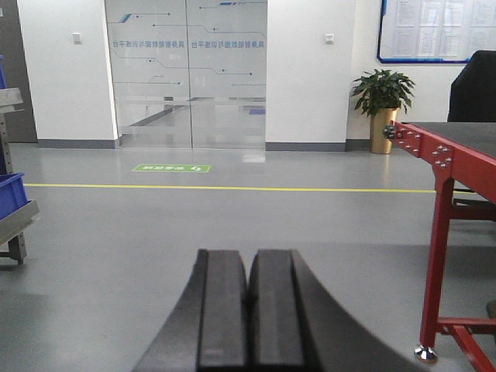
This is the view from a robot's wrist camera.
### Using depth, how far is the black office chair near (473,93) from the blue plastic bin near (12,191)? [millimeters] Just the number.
2628

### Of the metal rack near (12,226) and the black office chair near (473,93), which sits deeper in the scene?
black office chair

